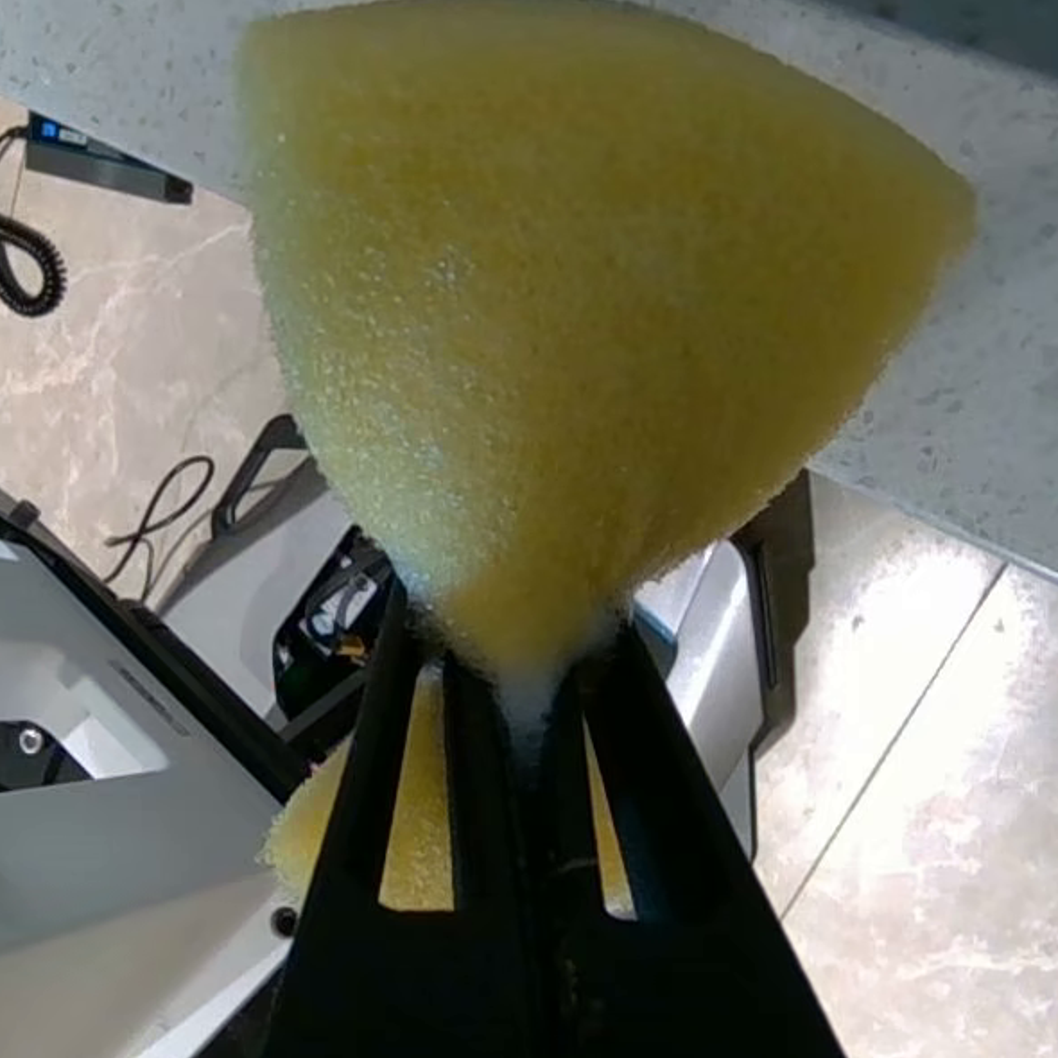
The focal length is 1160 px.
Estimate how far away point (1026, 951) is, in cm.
118.4
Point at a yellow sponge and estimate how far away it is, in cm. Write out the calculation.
Position in the image: (605, 230)
Edge pixels: (305, 432), (764, 56)
Apparent size = sqrt((764 - 305)**2 + (432 - 56)**2) = 593 px
True size ~ 4.9 cm
Distance = focal length * true size / apparent size = 1160 * 4.9 / 593 = 9.6 cm
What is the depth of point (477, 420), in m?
0.098
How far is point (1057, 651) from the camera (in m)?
1.115
